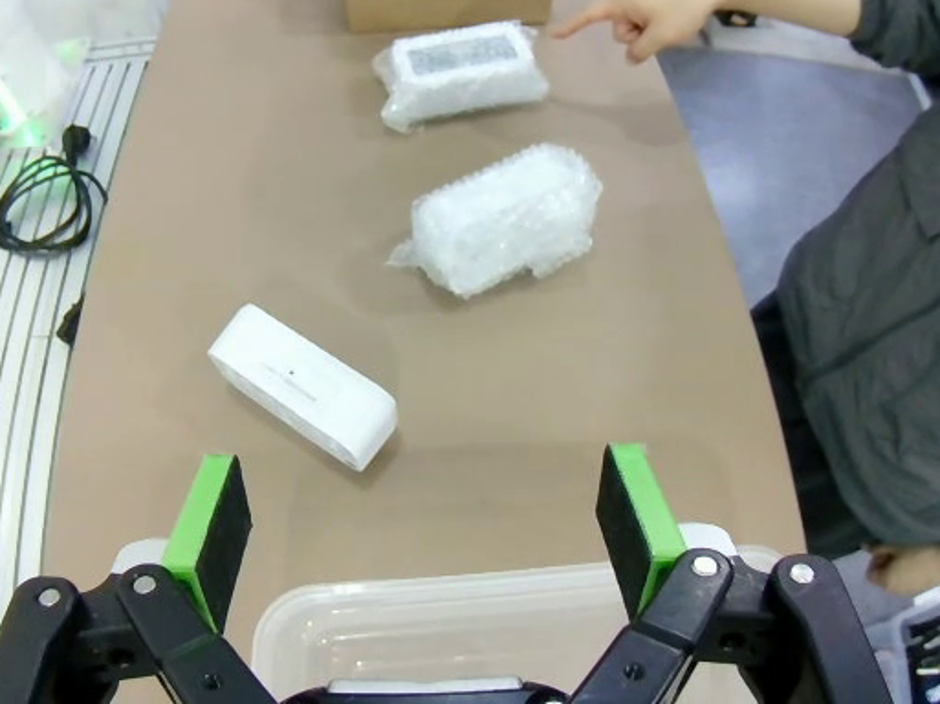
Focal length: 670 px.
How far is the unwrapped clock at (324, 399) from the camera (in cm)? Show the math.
True size ≈ 13.8 cm
Opposite edges: (223, 328), (385, 442)
Size in the image = sqrt((385 - 223)^2 + (442 - 328)^2) = 198 px
Depth = focal length * true size / size in the image = 670 * 13.8 / 198 = 46.7 cm
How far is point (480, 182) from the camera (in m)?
0.526
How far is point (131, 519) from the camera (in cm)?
45.2
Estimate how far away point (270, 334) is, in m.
0.458
